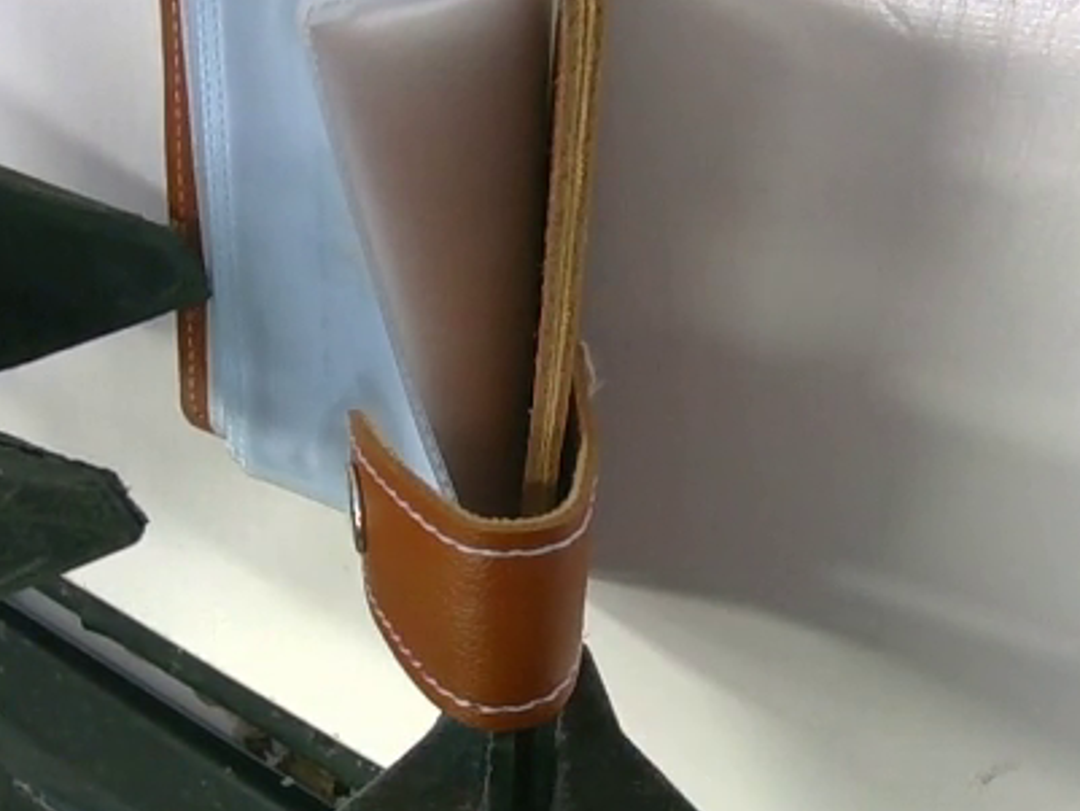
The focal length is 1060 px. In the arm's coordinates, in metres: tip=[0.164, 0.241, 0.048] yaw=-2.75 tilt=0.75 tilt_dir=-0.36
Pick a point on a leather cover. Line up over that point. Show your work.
Leather cover: at (472, 591)
Going straight down, the gripper lands at: (669, 577)
Gap right in the image: about 0.022 m, after correcting for the viewing angle (in raw pixels, the point is left of the landing spot)
Gap up in the image: about 0.033 m
Image right, in the arm's axes = (cos(yaw), sin(yaw)) = (cos(-2.75), sin(-2.75)) = (-0.924, -0.382)
Image up, in the arm's axes = (-sin(yaw), cos(yaw)) = (0.382, -0.924)
Move = gap right * image right + gap up * image up = 0.022 * (-0.924, -0.382) + 0.033 * (0.382, -0.924) = (-0.008, -0.039) m
Goal = tip + move = (0.164, 0.241) + (-0.008, -0.039) = (0.156, 0.202) m
Distance to move = sqrt((-0.008)^2 + (-0.039)^2) = 0.040 m
Lined up already (within 0.02 m)? 0.040 >= 0.02, so no
